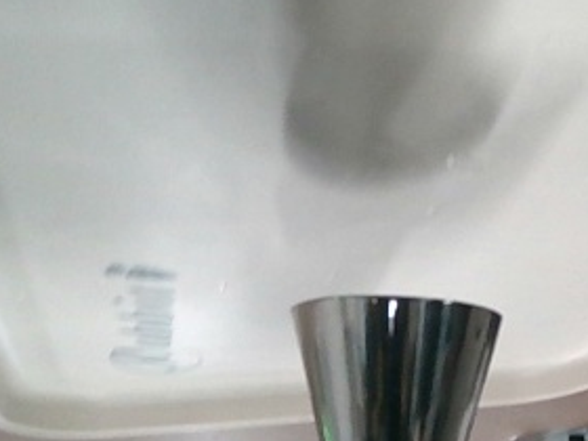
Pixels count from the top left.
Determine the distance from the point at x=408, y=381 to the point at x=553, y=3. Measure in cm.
6.5

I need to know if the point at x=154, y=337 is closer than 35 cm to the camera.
yes

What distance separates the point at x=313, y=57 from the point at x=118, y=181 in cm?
5.1

